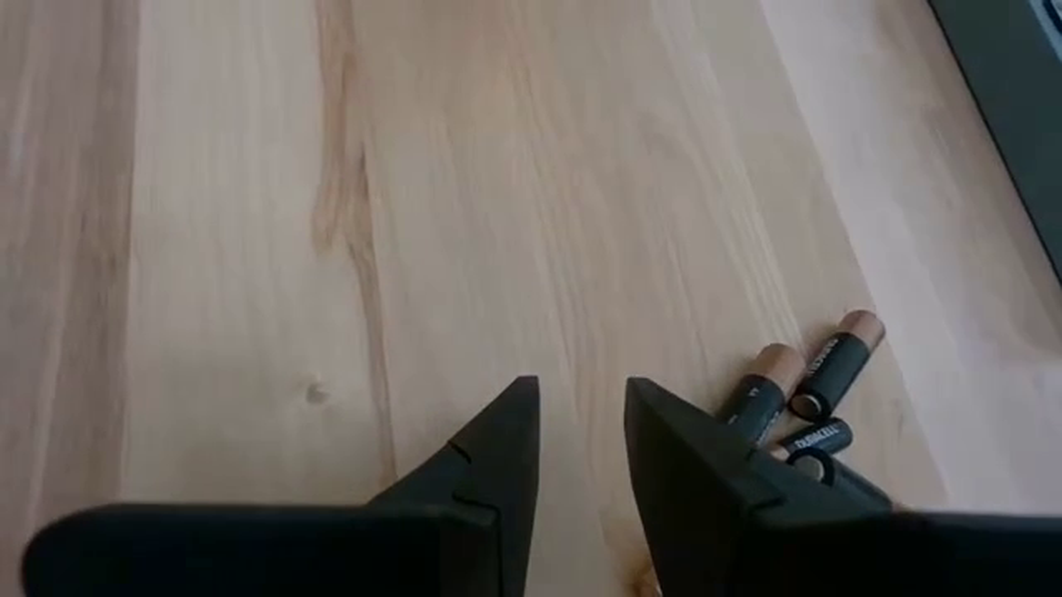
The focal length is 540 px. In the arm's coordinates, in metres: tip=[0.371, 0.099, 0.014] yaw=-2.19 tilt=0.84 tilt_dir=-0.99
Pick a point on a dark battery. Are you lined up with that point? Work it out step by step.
Dark battery: pixel (827, 436)
Where the gripper would land, going straight down: (542, 415)
Offset right in the image: about 0.088 m
Offset up in the image: about 0.000 m
Image right, in the arm's axes = (cos(yaw), sin(yaw)) = (cos(-2.19), sin(-2.19)) = (-0.580, -0.814)
Image up, in the arm's axes = (-sin(yaw), cos(yaw)) = (0.814, -0.580)
Move = offset right * image right + offset up * image up = 0.088 * (-0.580, -0.814) + 0.000 * (0.814, -0.580) = (-0.051, -0.072) m
New position = tip + move = (0.371, 0.099) + (-0.051, -0.072) = (0.320, 0.027) m
Length of the move = sqrt((-0.051)^2 + (-0.072)^2) = 0.088 m
Lined up (within 0.02 m)? 0.088 >= 0.02, so no
